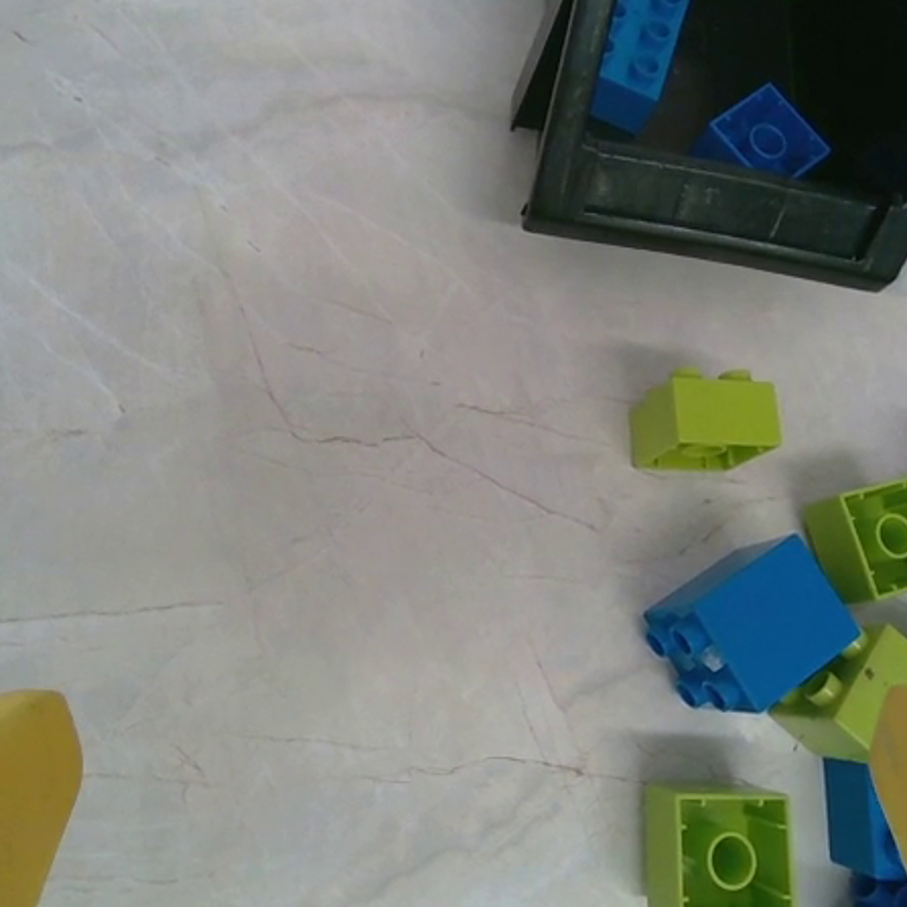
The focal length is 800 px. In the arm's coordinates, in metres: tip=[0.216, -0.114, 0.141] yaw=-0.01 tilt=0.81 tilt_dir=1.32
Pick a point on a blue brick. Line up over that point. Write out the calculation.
Blue brick: pixel (753, 617)
Where the gripper would land: (355, 714)
Gap right in the picture ≈ 0.099 m
Gap up in the picture ≈ 0.023 m
Picture right, in the arm's axes = (cos(yaw), sin(yaw)) = (cos(-0.01), sin(-0.01)) = (1.000, -0.010)
Picture up, in the arm's axes = (-sin(yaw), cos(yaw)) = (0.010, 1.000)
Move = gap right × picture right + gap up × picture up = 0.099 × (1.000, -0.010) + 0.023 × (0.010, 1.000) = (0.099, 0.022) m
New position = tip + move = (0.216, -0.114) + (0.099, 0.022) = (0.315, -0.092) m
Length of the move = √(0.099² + 0.022²) = 0.101 m
Lined up before moving (within 0.02 m)? 0.101 ≥ 0.02, so no
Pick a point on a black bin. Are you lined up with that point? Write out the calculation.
Black bin: pixel (703, 236)
Where the gripper would land: (355, 714)
Gap right in the picture ≈ 0.095 m
Gap up in the picture ≈ 0.134 m
Picture right, in the arm's axes = (cos(yaw), sin(yaw)) = (cos(-0.01), sin(-0.01)) = (1.000, -0.010)
Picture up, in the arm's axes = (-sin(yaw), cos(yaw)) = (0.010, 1.000)
Move = gap right × picture right + gap up × picture up = 0.095 × (1.000, -0.010) + 0.134 × (0.010, 1.000) = (0.096, 0.133) m
New position = tip + move = (0.216, -0.114) + (0.096, 0.133) = (0.312, 0.019) m
Length of the move = √(0.096² + 0.133²) = 0.164 m
Lined up (within 0.02 m)? 0.164 ≥ 0.02, so no
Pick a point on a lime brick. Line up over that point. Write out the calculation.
Lime brick: pixel (705, 423)
Where the gripper would land: (355, 714)
Gap right in the picture ≈ 0.090 m
Gap up in the picture ≈ 0.076 m
Picture right, in the arm's axes = (cos(yaw), sin(yaw)) = (cos(-0.01), sin(-0.01)) = (1.000, -0.010)
Picture up, in the arm's axes = (-sin(yaw), cos(yaw)) = (0.010, 1.000)
Move = gap right × picture right + gap up × picture up = 0.090 × (1.000, -0.010) + 0.076 × (0.010, 1.000) = (0.091, 0.075) m
New position = tip + move = (0.216, -0.114) + (0.091, 0.075) = (0.307, -0.039) m
Length of the move = √(0.091² + 0.075²) = 0.118 m
Lined up before moving (within 0.02 m)? 0.118 ≥ 0.02, so no
